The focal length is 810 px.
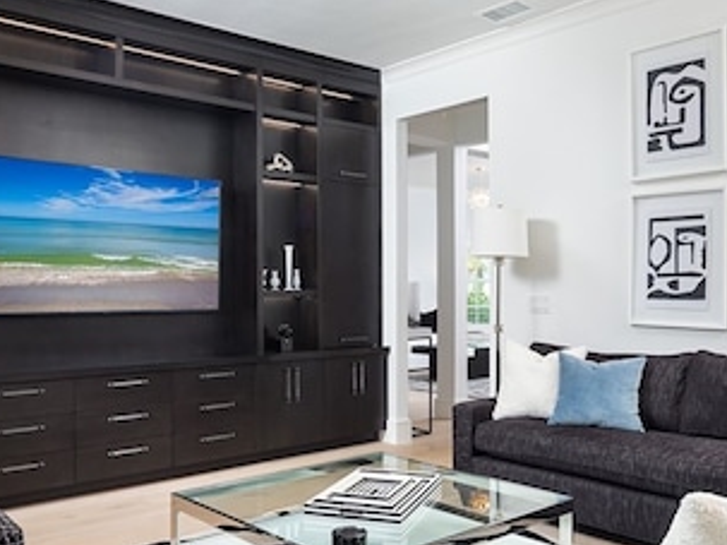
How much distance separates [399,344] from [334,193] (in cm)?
127

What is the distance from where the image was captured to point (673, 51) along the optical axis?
14.7 ft

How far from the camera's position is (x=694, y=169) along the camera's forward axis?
14.3 feet

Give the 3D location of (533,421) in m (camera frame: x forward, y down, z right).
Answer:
(4.11, 0.77, 0.88)

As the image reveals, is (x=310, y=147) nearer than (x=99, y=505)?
No

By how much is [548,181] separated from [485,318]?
6867 millimetres

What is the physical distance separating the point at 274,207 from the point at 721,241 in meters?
3.12

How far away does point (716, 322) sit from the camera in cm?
423

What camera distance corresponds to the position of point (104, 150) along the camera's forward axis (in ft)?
17.1

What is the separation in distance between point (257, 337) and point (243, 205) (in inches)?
36.8

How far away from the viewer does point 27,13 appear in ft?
15.2

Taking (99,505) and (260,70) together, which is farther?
(260,70)

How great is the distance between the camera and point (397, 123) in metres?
6.28

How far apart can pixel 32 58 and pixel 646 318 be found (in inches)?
153

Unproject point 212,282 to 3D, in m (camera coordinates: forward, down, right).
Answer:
(5.55, 0.07, -1.02)

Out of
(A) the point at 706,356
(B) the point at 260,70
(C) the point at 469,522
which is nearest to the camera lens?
(C) the point at 469,522

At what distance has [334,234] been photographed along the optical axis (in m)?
6.03

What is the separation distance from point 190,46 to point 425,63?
170 cm

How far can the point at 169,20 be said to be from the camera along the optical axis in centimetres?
517

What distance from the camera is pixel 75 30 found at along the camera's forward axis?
16.0 feet

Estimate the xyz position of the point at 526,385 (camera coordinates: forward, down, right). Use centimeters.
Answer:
(424, 60, 87)

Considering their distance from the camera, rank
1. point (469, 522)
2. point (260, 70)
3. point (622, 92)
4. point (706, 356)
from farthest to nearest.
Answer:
point (260, 70)
point (622, 92)
point (706, 356)
point (469, 522)

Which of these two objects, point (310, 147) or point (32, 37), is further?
point (310, 147)
